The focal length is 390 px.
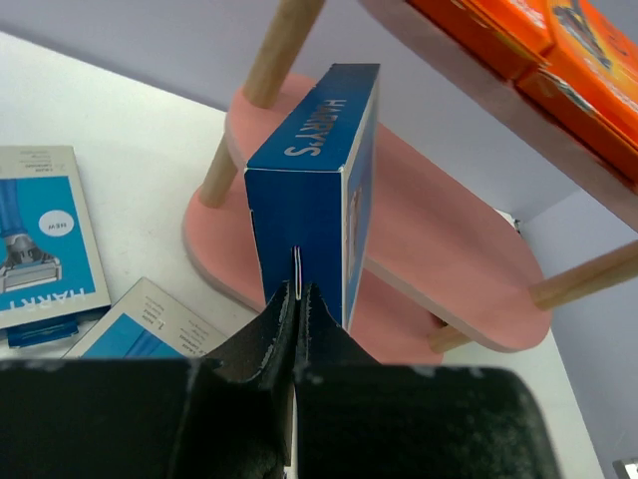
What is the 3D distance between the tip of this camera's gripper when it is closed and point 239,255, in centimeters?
32.5

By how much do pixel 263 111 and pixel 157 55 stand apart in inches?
11.14

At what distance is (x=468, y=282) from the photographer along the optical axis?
0.376 meters

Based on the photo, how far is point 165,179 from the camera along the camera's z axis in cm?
49.9

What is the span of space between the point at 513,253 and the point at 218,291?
0.341 meters

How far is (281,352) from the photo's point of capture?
82 mm

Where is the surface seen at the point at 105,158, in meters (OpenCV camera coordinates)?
(-0.257, -0.104, 0.472)

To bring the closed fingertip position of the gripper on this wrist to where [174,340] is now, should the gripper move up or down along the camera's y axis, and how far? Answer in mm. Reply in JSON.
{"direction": "down", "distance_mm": 77}

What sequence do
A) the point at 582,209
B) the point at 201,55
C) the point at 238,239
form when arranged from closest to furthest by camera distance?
the point at 238,239 < the point at 201,55 < the point at 582,209

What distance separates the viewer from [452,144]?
0.698 meters

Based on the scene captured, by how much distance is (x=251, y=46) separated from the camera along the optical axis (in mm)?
527

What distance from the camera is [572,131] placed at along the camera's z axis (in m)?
0.209

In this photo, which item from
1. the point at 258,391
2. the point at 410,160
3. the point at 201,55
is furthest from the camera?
the point at 201,55

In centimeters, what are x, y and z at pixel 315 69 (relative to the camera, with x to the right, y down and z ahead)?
(-0.2, -25.2, 56.5)

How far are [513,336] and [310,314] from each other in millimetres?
335

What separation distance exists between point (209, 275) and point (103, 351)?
0.436ft

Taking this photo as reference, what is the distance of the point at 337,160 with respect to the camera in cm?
13.7

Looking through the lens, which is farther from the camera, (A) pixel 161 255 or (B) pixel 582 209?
(B) pixel 582 209

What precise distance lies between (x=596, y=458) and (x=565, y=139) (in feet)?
2.192

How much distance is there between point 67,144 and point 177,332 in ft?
0.881

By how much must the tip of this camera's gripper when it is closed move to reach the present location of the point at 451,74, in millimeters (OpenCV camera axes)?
(75, -106, 55)

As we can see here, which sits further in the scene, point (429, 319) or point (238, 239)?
point (429, 319)

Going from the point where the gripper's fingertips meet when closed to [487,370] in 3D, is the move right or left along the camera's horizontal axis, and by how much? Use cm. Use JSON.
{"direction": "right", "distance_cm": 2.0}

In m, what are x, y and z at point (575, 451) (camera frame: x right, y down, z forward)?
(0.411, 0.329, 0.615)

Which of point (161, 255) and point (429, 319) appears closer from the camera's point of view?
point (161, 255)

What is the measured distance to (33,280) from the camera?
0.344 meters

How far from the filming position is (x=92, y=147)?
471 mm
